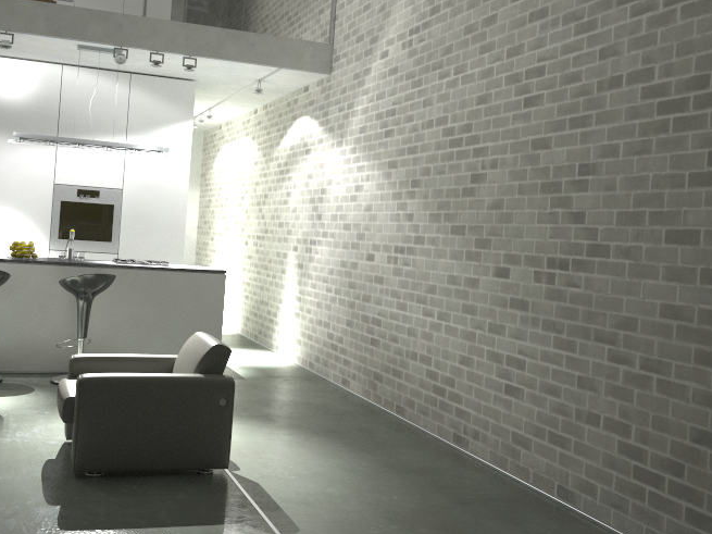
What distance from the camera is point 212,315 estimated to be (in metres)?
9.03

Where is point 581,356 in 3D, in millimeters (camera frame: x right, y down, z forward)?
(1198, 474, 5098)

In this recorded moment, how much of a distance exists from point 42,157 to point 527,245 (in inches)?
251

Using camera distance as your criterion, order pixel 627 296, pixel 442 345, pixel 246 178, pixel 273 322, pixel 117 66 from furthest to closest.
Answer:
pixel 246 178
pixel 273 322
pixel 117 66
pixel 442 345
pixel 627 296

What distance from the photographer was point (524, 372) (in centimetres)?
566

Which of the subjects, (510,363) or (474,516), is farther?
(510,363)

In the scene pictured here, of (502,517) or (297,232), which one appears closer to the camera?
(502,517)

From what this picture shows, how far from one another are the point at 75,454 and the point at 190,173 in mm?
11650

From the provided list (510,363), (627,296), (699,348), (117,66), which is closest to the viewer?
(699,348)

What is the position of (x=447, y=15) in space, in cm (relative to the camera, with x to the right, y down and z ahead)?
(67, -185, 701)

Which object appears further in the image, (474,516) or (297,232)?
(297,232)

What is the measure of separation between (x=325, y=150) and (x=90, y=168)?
2.63 m

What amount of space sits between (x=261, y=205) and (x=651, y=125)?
26.4 feet

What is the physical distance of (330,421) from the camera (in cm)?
717

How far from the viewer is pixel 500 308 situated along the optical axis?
5989 millimetres

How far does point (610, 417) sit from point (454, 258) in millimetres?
2105

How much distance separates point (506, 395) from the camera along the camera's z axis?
5.87 meters

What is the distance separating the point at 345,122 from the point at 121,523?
544cm

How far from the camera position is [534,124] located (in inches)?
224

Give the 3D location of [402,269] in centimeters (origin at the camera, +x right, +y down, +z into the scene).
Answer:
(37, 2, 757)

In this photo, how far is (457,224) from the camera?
6664 mm

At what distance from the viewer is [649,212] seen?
459 cm

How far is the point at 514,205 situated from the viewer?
19.3 ft
